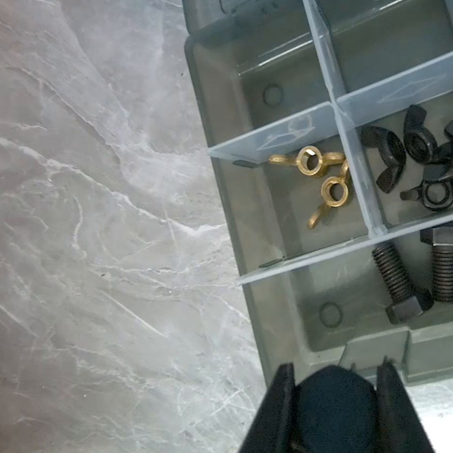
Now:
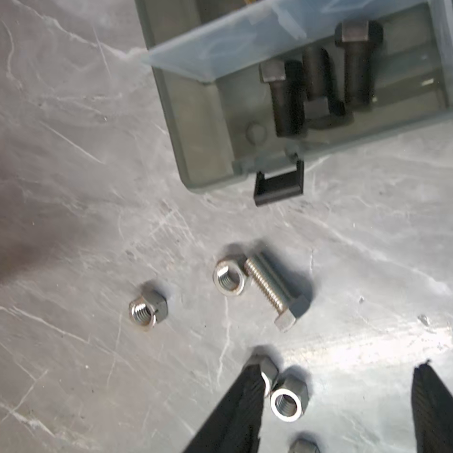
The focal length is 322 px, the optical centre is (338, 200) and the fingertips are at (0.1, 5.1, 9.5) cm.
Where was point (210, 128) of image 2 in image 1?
[281, 307]
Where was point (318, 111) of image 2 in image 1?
[408, 311]
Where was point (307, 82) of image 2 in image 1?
[393, 278]
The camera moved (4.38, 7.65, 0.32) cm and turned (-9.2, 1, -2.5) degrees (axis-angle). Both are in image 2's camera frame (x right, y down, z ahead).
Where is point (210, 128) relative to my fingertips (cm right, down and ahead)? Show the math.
In image 1: (281, 307)
Lens distortion: small, but non-square pixels can throw off triangulation
Depth by eye: about 20.7 cm
Right of the camera: about -8.3 cm
Down from the camera: about -4.3 cm
From the fingertips = (right, down, depth) - fingertips = (-8.3, -4.3, 20.7) - (0.1, 5.1, 9.5) = (-8.4, -9.4, 11.2) cm
If I closed now, would that point be between the fingertips? no
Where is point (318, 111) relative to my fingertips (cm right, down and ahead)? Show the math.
In image 1: (408, 311)
Lens distortion: small, but non-square pixels can throw off triangulation
Depth by eye: about 17.8 cm
Right of the camera: about -1.1 cm
Down from the camera: about -4.6 cm
From the fingertips = (right, down, depth) - fingertips = (-1.1, -4.6, 17.8) - (0.1, 5.1, 9.5) = (-1.2, -9.7, 8.3) cm
If I closed now, would that point be between the fingertips? no
